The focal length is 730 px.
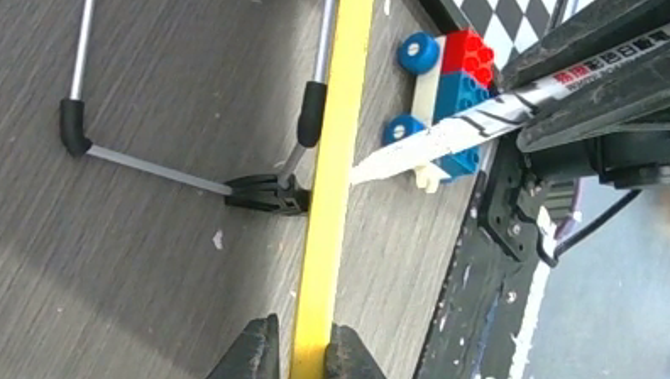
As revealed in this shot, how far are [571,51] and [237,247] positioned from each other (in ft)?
0.815

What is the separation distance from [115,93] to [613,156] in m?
0.379

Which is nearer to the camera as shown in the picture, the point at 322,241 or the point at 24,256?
the point at 322,241

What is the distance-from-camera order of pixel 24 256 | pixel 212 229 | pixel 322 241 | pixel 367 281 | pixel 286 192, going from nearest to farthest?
pixel 322 241
pixel 24 256
pixel 212 229
pixel 286 192
pixel 367 281

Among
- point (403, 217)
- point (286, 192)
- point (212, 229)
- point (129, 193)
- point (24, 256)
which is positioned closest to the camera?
point (24, 256)

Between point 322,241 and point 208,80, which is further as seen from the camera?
point 208,80

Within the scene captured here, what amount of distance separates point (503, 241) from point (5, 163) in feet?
1.305

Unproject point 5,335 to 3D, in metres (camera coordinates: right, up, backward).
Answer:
(-0.141, -0.063, -0.303)

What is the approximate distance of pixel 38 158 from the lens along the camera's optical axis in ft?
1.059

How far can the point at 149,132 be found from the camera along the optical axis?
14.51 inches

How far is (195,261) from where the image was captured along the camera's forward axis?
380mm

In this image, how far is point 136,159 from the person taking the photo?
360 millimetres

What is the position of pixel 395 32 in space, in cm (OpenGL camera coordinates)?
(4.2, 10.9, -52.7)

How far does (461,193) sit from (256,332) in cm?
45.7

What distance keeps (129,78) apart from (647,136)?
1.235 ft

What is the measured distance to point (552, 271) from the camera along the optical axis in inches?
26.15

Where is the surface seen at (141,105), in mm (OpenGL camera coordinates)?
(-97, 41, -366)

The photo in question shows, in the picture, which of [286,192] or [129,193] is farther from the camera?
[286,192]

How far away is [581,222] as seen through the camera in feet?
2.328

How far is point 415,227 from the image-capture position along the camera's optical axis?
52.4cm

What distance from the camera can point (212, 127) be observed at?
398mm

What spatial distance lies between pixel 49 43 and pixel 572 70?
0.239 m

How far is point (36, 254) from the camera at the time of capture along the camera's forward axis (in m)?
0.317
